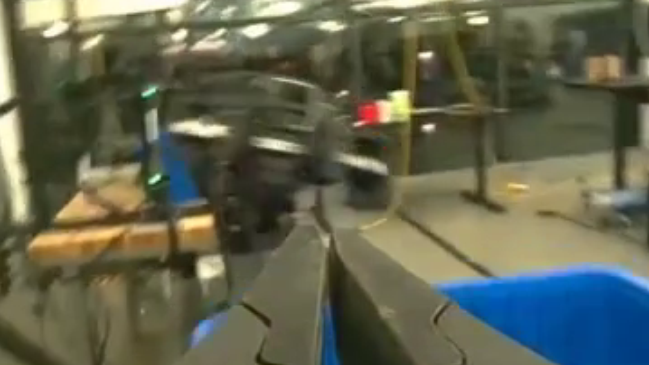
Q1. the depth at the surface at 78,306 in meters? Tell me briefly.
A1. The depth is 1.78 m.

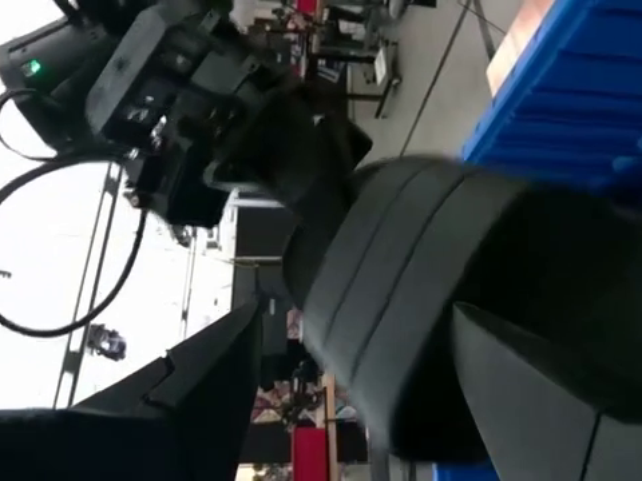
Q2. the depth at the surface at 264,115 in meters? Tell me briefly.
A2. The depth is 0.20 m.

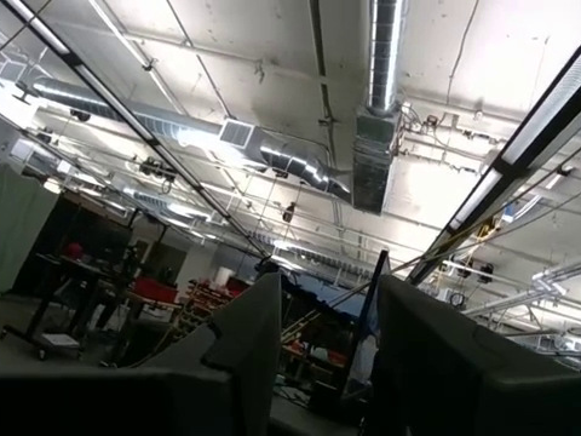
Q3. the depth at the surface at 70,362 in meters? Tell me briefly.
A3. The depth is 2.90 m.

